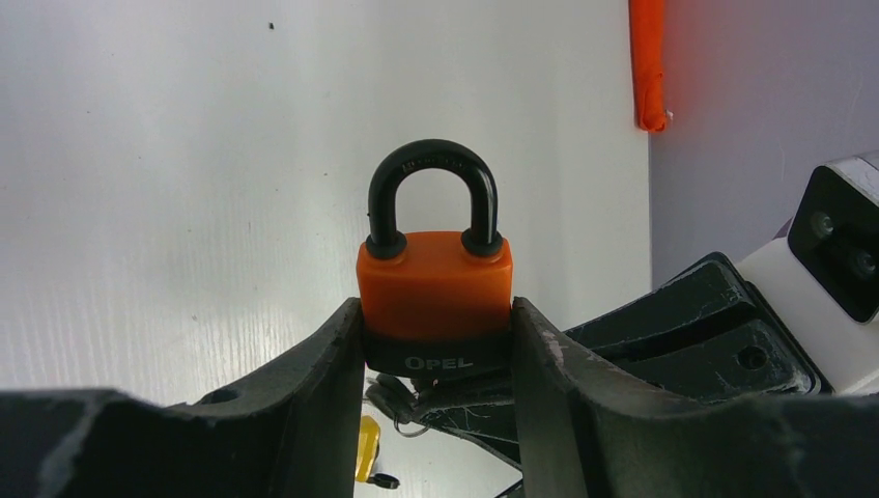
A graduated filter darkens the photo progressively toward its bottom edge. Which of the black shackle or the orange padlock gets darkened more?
The orange padlock

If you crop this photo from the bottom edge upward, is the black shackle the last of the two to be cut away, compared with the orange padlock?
Yes

